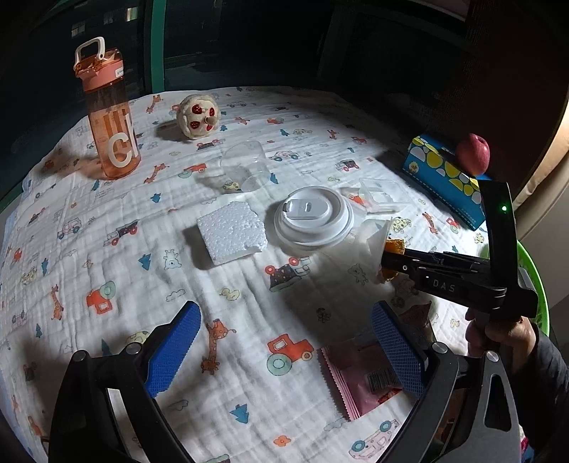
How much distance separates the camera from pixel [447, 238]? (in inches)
About 11.9 inches.
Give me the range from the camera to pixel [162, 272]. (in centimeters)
20.3 centimeters.
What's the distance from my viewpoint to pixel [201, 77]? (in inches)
The camera is 17.3 inches from pixel [201, 77].
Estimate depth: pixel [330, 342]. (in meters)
Depth: 0.189 meters.
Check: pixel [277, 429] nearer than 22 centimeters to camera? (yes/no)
Yes.
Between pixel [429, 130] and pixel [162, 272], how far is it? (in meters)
They're about 0.639 meters apart.
